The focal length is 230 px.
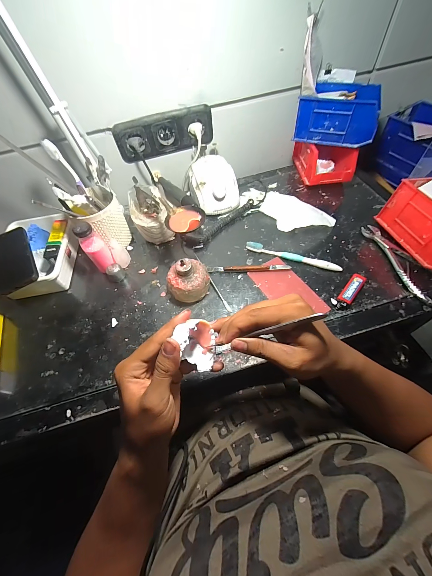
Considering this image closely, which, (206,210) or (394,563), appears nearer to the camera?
(394,563)

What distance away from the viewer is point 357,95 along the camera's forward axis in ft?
1.62

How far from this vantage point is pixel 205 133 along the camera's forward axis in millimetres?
550

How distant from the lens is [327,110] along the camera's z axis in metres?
0.48

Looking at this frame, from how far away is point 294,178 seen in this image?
61.7 cm

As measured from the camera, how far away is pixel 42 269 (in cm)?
48.9

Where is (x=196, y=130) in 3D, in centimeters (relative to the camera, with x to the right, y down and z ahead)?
(-4.5, -35.6, 52.6)

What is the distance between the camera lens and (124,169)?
0.56 metres

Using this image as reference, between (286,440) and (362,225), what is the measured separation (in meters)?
0.45

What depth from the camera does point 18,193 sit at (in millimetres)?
543

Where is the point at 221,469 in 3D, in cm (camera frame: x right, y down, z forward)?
(0.7, 22.3, 28.6)

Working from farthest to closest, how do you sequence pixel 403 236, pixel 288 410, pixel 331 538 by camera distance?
1. pixel 403 236
2. pixel 288 410
3. pixel 331 538

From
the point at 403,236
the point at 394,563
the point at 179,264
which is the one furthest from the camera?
the point at 403,236

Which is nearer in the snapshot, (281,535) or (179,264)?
(281,535)

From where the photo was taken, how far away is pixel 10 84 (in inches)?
16.05

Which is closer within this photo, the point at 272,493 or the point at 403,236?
the point at 272,493

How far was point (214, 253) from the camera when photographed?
0.50 meters

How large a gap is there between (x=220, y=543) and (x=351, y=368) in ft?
0.69

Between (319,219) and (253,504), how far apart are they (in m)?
0.48

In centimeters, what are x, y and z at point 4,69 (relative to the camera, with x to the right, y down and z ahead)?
(-35.5, -36.7, 39.1)

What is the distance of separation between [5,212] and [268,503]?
754 millimetres

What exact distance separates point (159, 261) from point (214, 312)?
17.3 centimetres

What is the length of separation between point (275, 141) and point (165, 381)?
65.5 cm
